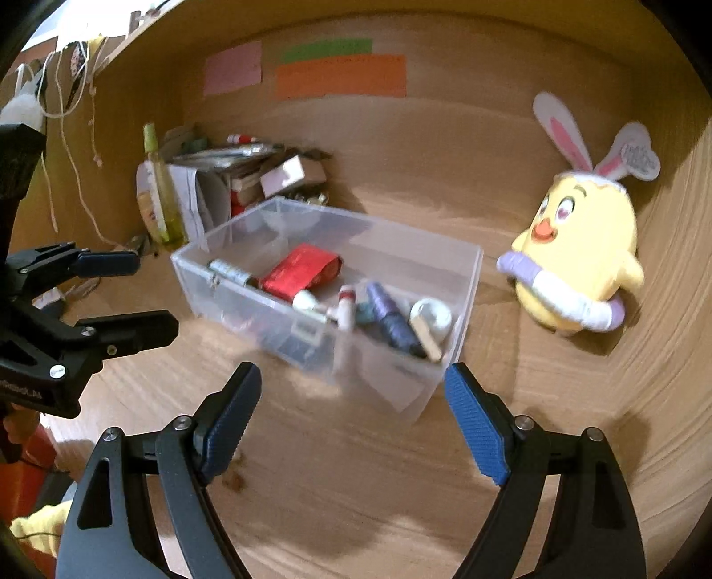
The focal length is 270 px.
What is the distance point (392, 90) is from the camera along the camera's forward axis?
0.289 metres

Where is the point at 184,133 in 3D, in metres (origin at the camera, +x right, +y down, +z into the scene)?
(-0.325, -0.317, 0.394)

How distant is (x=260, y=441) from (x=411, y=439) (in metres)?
0.110

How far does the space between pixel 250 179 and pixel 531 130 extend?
0.392 meters

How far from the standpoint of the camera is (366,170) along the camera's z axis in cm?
37.6

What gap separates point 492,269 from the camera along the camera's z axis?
346 mm

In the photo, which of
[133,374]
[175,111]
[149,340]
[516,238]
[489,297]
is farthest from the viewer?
[175,111]

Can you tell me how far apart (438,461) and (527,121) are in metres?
0.380

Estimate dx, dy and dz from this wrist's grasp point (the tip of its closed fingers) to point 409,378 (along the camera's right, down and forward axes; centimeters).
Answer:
(3.3, 1.2, 2.4)

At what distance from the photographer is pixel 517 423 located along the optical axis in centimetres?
6.8

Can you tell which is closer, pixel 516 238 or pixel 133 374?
pixel 133 374

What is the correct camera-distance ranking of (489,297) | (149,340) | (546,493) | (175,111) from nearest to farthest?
1. (149,340)
2. (546,493)
3. (489,297)
4. (175,111)

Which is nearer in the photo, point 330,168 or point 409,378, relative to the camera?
point 409,378

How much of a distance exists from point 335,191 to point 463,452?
390mm

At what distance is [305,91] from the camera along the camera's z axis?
0.329 metres

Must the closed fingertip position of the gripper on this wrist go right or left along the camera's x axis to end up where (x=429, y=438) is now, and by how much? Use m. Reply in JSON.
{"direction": "right", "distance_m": 0.057}

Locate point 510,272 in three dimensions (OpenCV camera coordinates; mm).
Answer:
(162, -24, 245)

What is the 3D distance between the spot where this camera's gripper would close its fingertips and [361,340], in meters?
0.028

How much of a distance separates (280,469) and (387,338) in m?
0.132

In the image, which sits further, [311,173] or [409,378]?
[311,173]

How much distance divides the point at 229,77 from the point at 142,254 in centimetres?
35.4

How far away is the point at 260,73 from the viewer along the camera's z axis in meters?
0.325

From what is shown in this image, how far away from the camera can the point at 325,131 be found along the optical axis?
360mm

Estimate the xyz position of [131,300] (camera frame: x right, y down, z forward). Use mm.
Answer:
(-304, 6, 291)

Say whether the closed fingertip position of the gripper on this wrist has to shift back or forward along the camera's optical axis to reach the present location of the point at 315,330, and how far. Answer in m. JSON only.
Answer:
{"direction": "forward", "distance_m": 0.039}

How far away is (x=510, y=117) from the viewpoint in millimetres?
247

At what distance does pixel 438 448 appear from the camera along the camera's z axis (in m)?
0.169
